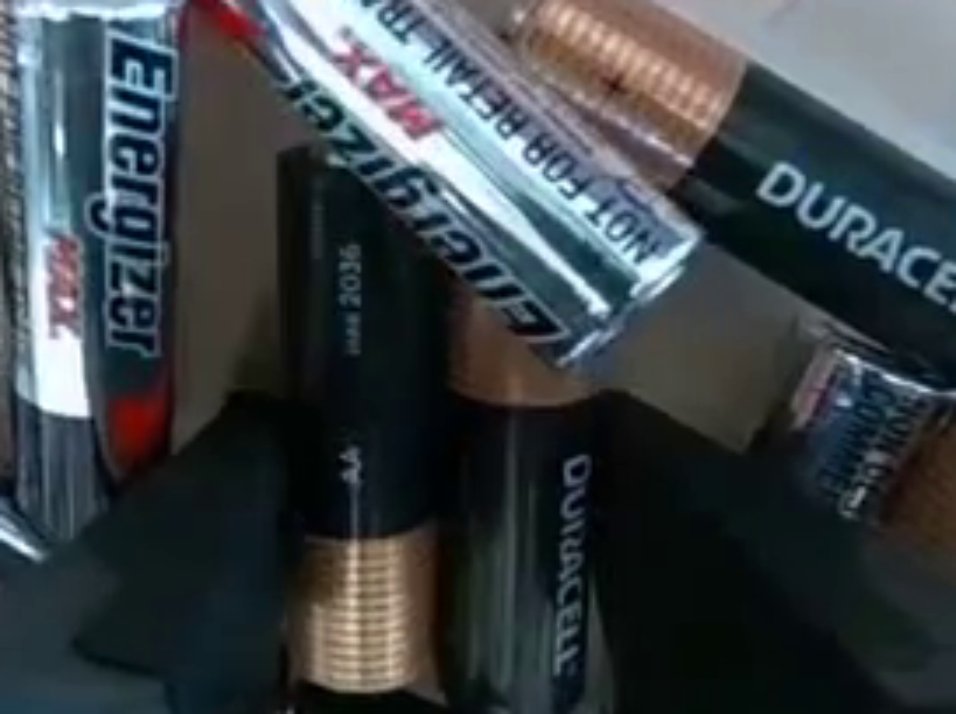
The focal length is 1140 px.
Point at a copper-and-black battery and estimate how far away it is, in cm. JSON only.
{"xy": [358, 278], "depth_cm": 8.7}
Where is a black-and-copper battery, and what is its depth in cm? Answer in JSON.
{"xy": [912, 260], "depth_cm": 8.6}
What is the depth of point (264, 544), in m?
0.08
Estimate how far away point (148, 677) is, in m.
0.06
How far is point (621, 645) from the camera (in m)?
0.09
